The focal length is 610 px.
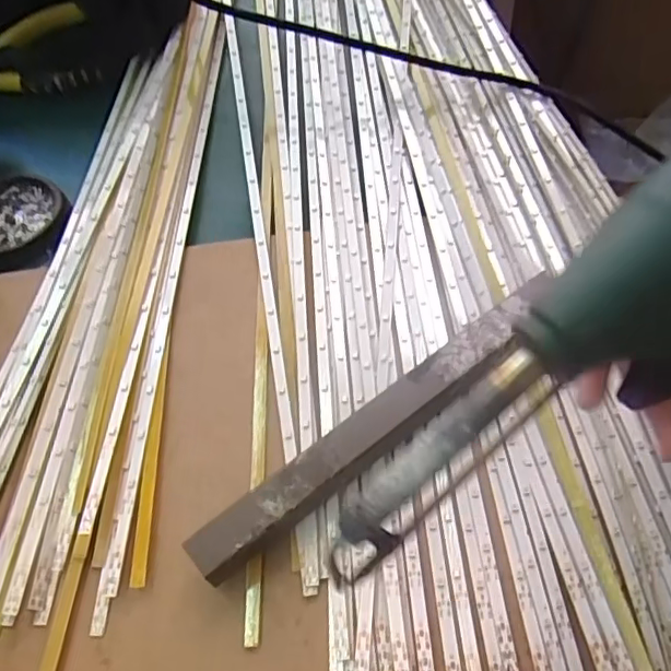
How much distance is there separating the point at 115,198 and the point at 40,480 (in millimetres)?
183

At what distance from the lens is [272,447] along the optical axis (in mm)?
293

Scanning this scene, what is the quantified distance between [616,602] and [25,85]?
49.0 cm

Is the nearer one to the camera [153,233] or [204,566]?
[204,566]

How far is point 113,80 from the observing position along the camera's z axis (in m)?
0.475

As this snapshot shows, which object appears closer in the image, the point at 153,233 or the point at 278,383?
the point at 278,383

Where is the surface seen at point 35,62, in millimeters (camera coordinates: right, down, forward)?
(-195, -173, 453)

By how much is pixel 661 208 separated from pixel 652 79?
1.211m

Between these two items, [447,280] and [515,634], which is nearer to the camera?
[515,634]

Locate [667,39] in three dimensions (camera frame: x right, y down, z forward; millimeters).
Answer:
(580, -499, 1121)

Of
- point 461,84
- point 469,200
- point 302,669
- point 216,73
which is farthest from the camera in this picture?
point 216,73

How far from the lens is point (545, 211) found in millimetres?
362

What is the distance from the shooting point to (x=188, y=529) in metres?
0.268

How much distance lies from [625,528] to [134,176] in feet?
1.129

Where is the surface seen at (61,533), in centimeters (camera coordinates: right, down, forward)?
(-12.2, 9.1, 27.4)

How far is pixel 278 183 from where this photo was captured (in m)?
0.392

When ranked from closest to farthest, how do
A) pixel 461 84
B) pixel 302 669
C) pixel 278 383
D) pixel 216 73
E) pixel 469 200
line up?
pixel 302 669 < pixel 278 383 < pixel 469 200 < pixel 461 84 < pixel 216 73

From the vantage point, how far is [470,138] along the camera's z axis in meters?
0.402

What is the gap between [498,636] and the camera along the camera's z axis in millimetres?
234

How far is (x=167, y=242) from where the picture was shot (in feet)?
1.225

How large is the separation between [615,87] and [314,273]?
42.92 inches

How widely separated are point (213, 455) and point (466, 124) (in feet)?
0.867

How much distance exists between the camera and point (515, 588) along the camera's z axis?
24.6 cm
